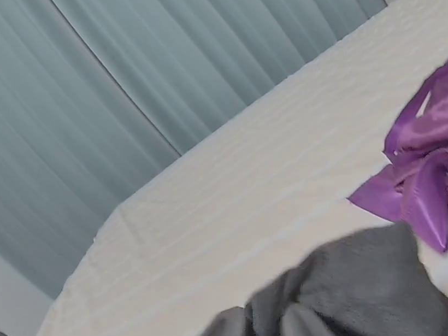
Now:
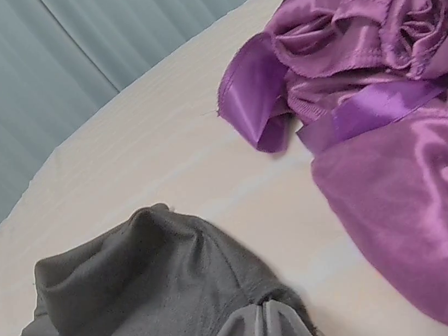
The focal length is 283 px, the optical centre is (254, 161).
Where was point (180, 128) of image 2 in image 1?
[304, 212]
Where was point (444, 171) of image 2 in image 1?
out of view
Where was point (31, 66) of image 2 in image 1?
[93, 125]
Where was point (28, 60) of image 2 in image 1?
[89, 120]
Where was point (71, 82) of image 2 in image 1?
[131, 142]
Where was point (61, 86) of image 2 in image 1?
[121, 145]
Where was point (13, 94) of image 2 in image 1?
[73, 151]
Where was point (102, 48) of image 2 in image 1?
[163, 109]
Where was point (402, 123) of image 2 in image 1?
out of view
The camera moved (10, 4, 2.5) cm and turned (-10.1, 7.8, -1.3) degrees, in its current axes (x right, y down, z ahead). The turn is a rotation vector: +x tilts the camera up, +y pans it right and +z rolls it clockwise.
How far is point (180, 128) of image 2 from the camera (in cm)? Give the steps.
Match in image 1: (304, 212)
Lens distortion: small
With the camera's turn undone = (304, 212) rotated by (10.1, -7.8, 1.3) degrees = (264, 162)
Parallax in x = 264 - 180 = 84 px
Pixels from centre = 264 - 254 = 10 px
Depth = (focal length * move right - pixels from centre * move ahead) / parallax = (283 * 10 - 10 * 2.5) / 84 = (2830 - 25) / 84 = 2805 / 84 = 33.4 cm
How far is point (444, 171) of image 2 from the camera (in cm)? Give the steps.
Match in image 1: out of view, so can't triangulate
Depth by eye ~ 8.1 cm
